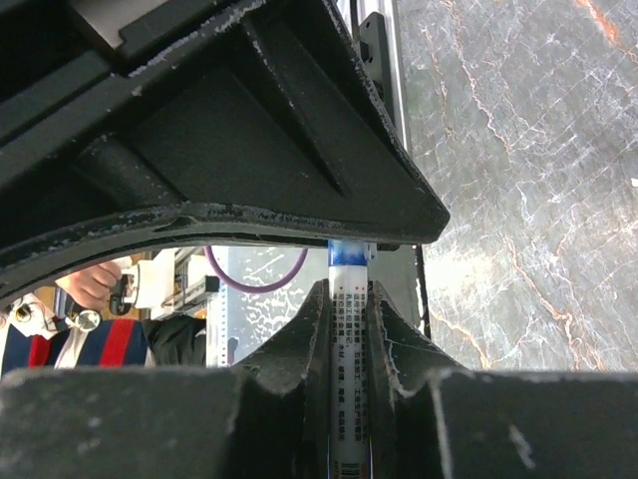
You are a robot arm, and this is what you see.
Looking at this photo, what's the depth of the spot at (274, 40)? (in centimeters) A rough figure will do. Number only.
10

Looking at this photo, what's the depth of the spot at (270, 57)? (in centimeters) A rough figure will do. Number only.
9

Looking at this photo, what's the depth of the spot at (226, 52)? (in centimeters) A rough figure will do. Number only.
9

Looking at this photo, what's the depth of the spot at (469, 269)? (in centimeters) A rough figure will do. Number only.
30

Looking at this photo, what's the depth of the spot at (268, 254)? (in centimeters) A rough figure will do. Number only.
60

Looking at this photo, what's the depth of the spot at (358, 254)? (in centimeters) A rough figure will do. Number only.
12

